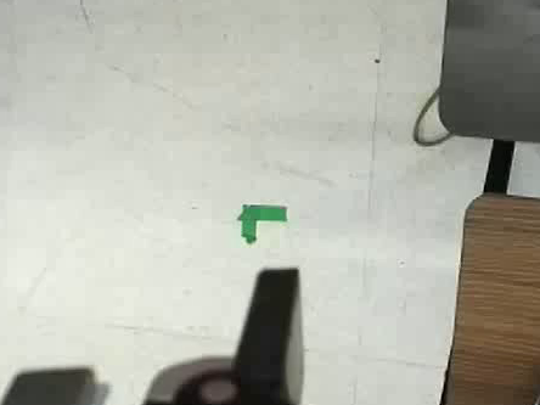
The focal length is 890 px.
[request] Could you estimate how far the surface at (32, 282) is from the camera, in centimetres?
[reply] Approx. 161.4 cm.
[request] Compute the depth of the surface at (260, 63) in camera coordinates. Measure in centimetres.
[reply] Approx. 145.2 cm.
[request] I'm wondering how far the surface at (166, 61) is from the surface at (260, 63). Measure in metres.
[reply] Approx. 0.164 m.
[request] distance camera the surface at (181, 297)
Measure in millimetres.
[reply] Approx. 1518 mm.
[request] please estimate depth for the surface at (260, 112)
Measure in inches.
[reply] Approx. 57.3 in.
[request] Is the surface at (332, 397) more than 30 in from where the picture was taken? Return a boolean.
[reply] True
